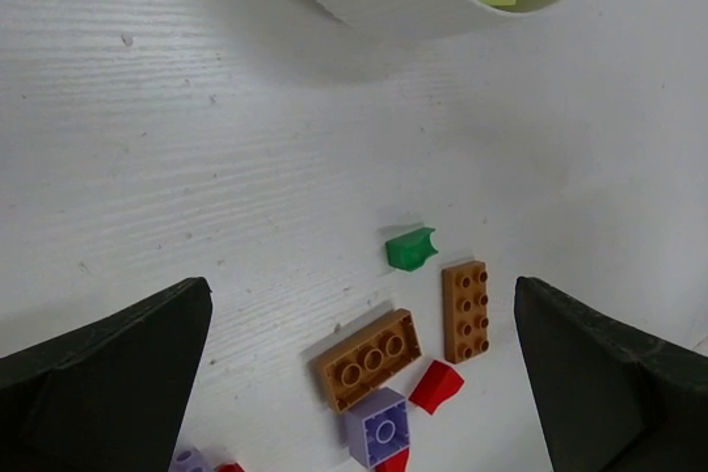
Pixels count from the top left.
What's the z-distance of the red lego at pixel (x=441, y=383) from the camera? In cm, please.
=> 32.1
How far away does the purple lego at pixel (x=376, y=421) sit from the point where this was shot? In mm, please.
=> 288
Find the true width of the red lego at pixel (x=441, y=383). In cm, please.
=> 2.0
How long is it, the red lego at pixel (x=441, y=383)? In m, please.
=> 0.031
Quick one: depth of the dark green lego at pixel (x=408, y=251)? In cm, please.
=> 29.3
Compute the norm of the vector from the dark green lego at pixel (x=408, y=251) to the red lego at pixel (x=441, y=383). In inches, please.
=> 3.6
